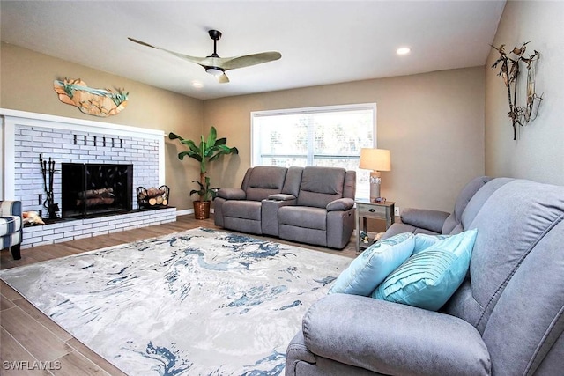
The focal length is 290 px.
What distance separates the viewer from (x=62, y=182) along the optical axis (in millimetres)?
4184

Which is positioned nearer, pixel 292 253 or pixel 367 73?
pixel 292 253

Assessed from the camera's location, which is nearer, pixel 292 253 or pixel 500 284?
pixel 500 284

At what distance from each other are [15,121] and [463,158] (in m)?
5.91

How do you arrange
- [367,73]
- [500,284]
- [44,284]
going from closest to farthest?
[500,284] < [44,284] < [367,73]

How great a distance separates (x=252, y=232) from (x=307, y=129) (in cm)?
208

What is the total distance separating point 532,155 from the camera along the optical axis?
1781 mm

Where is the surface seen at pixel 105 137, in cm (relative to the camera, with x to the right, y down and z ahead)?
(-284, -81, 466)

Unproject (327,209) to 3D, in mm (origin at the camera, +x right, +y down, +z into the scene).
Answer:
(616, 287, 3934)

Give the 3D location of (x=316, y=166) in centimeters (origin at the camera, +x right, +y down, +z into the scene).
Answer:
(58, -35, 480)

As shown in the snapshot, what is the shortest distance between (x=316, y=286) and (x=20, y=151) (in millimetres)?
4099

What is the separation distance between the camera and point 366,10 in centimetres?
259

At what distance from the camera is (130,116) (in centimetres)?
499

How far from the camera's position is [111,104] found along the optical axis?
467 centimetres

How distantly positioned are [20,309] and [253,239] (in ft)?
8.44

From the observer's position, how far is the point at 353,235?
179 inches

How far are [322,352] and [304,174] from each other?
3.96 m

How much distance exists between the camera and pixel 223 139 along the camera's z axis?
5887mm

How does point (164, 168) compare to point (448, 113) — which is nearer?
point (448, 113)

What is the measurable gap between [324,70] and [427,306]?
3.86 m

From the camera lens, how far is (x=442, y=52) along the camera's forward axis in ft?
11.4

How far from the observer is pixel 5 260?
10.4 ft

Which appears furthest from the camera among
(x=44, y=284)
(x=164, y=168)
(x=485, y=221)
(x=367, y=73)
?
(x=164, y=168)
